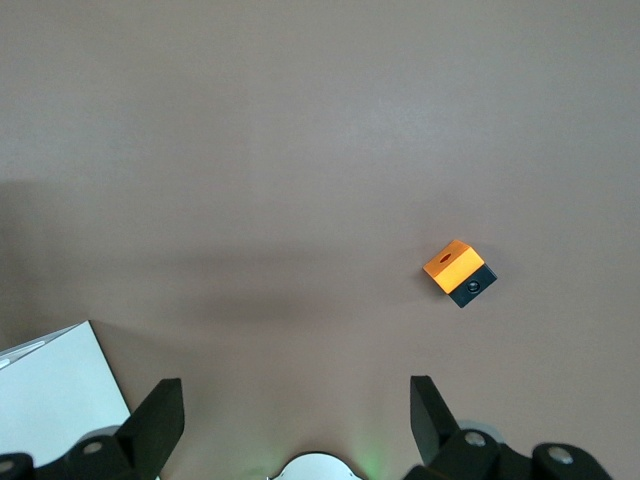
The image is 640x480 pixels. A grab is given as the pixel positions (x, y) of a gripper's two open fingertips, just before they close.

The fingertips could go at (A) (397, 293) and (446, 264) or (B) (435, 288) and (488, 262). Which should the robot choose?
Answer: B

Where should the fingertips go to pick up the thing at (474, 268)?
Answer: [[437, 292], [482, 253]]

